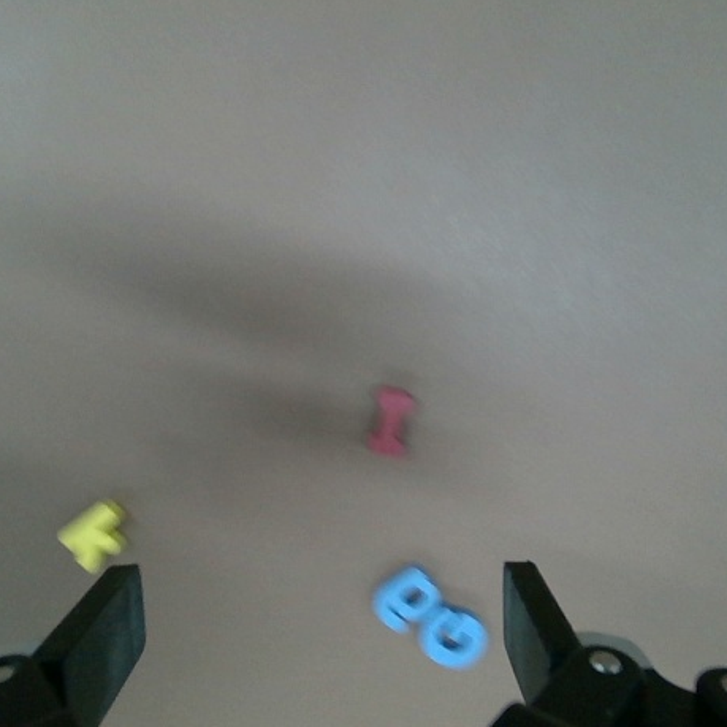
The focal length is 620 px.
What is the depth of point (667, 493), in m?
0.303
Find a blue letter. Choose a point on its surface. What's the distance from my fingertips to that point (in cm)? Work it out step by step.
Where the fingertips would meet: at (324, 572), depth ≈ 16.4 cm
Blue letter: at (409, 596), depth ≈ 31.8 cm
Forward = object depth - fingertip depth = 31.8 - 16.4 = 15.4 cm
Right of the fingertips ≈ 3.4 cm
Down from the fingertips ≈ 6.9 cm
Straight-line distance = √(forward² + right² + down²) = √(15.4² + 3.4² + 6.9²) = 17.2 cm
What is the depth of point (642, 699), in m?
0.097
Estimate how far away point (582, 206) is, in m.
0.284
